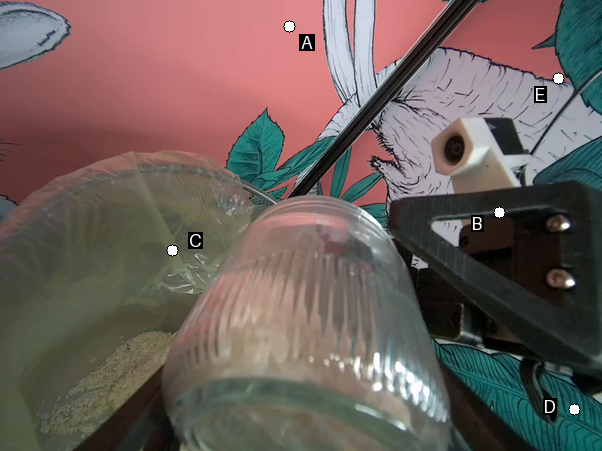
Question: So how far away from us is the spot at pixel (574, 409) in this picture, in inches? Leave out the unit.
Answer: 20.1

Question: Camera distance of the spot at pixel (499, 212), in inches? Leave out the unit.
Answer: 4.0

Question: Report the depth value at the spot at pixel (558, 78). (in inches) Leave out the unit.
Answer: 18.7

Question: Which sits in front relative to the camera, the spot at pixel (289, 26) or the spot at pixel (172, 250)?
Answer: spot at pixel (172, 250)

